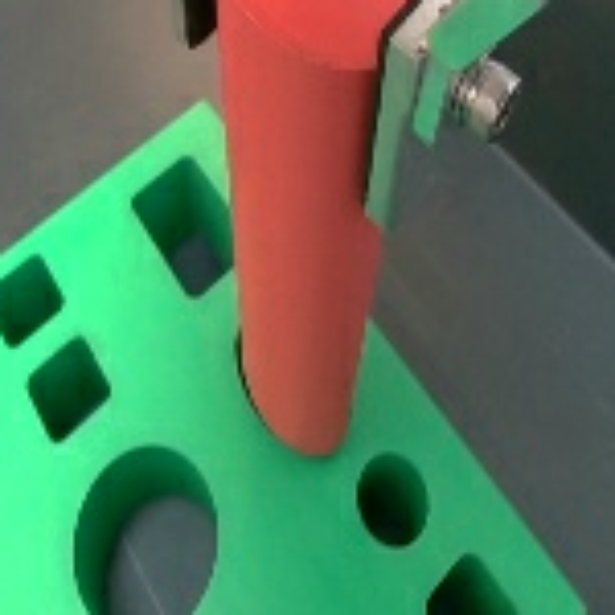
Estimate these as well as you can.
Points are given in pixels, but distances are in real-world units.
A straight line from the spot at (448, 395) to the spot at (276, 293) would be 17 cm long.
Relative to the camera, the spot at (268, 63) sits at a depth of 12 cm.
Measured point to point, the spot at (149, 350) and the spot at (116, 596) are 8 cm apart.
